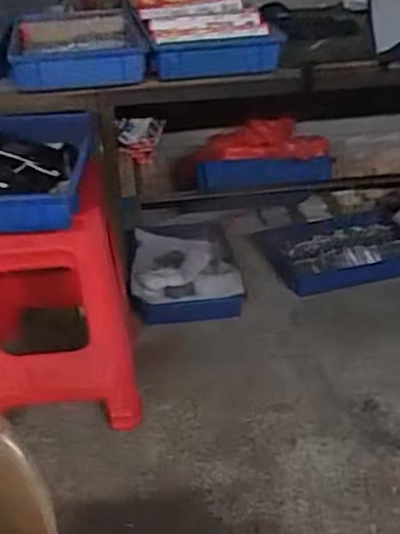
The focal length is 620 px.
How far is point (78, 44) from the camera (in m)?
1.286
